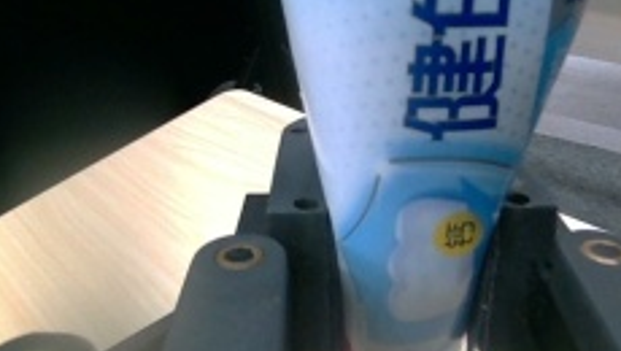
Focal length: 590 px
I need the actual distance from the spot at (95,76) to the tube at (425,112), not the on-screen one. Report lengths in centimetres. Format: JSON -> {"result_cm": 101.8}
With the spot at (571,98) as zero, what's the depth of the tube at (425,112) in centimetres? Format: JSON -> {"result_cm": -158.3}
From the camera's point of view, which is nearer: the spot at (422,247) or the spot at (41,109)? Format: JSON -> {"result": "spot at (422,247)"}
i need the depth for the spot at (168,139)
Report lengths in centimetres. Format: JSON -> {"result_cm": 62.4}
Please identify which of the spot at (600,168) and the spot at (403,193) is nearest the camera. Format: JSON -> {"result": "spot at (403,193)"}
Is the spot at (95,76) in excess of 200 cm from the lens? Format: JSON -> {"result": false}
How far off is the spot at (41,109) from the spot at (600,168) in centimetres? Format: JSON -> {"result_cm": 127.7}
